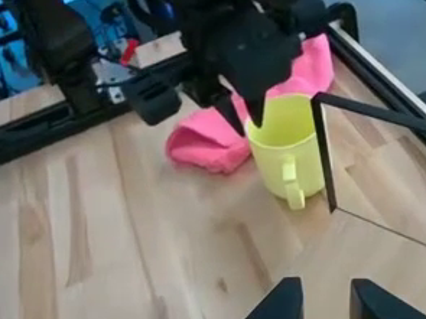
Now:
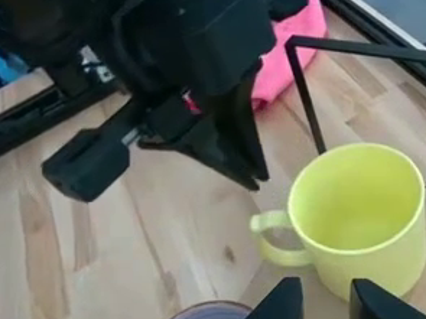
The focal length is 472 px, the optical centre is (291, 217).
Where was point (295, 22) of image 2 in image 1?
[304, 67]
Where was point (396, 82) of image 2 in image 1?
[396, 136]
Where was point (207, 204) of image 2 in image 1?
[205, 234]
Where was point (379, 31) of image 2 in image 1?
[383, 85]
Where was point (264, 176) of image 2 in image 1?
moved
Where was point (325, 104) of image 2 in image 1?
hidden
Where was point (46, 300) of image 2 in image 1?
[36, 314]
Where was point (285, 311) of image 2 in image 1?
on the gripper
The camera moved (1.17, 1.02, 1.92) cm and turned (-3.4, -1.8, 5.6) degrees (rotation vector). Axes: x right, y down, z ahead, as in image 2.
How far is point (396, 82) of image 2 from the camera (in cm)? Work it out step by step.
Same point in image 1: (396, 136)
Lens distortion: small
Without the rotation = (396, 136) rotated by (3.4, 1.8, -5.6) degrees = (403, 95)
Disparity in y = 95 − 82 = 13 px
Pixels from centre = 95 − 217 = -122 px
Depth = (focal length × move down − pixels from centre × move ahead) / disparity = (472 × 1.02 − (-122) × 1.92) / 13 = (481.44 − (-234.24)) / 13 = 715.68 / 13 = 55.1 cm
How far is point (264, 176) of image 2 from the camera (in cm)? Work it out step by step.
Same point in image 1: it moved, so can't triangulate
Depth by eye ≈ 31.7 cm
